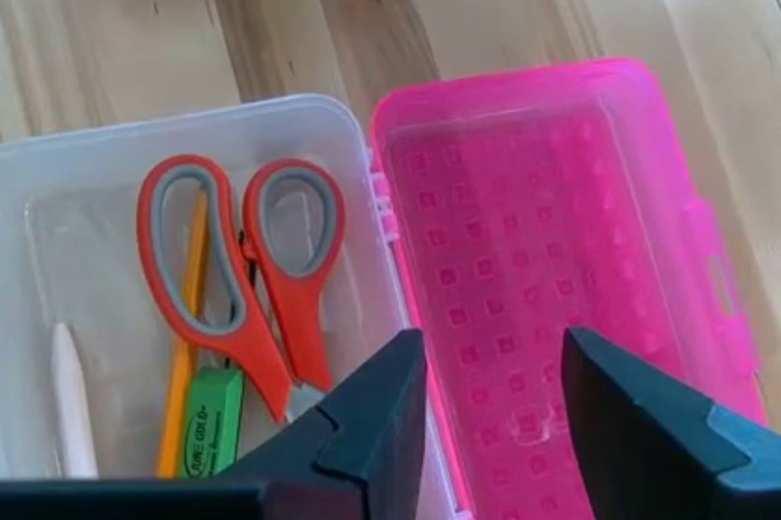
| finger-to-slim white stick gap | 7 inches. |
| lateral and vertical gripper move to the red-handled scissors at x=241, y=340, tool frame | 3 inches left, then 2 inches down. |
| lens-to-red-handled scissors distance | 9 inches. |
